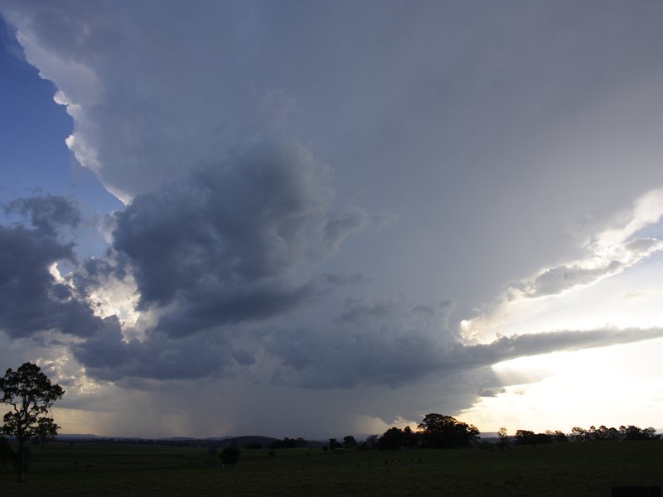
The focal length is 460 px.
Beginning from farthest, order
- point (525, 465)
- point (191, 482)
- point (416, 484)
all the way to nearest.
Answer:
point (525, 465)
point (191, 482)
point (416, 484)

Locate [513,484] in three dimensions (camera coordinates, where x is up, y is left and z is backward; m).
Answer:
(-17.86, -13.83, -34.73)

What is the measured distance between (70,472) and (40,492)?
43942 millimetres

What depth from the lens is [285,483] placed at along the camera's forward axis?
42.2m

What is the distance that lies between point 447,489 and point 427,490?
1.53m

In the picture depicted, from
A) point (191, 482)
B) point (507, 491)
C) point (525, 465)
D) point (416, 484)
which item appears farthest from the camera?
point (525, 465)

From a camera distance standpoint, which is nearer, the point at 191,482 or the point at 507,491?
the point at 507,491

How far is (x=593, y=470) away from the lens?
42.9 meters

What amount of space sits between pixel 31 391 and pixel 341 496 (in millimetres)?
41525

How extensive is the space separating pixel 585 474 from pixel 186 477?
43.1m

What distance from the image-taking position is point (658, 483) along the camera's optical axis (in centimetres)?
2329

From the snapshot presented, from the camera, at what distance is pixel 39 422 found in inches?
2153

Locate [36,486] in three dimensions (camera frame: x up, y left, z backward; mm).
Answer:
(-21562, 26783, -43174)

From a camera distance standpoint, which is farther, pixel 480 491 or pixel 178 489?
pixel 178 489

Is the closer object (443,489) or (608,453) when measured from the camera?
(443,489)

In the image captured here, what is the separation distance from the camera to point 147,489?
3980 centimetres

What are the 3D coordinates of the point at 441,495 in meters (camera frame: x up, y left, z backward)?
(-15.98, -7.16, -29.90)

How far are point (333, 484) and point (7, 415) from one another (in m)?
38.8

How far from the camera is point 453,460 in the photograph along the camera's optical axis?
259 ft

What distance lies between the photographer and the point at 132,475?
65.2 metres

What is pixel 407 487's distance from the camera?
35.8m

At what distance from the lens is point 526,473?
4453cm

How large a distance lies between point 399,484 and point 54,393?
41648 millimetres
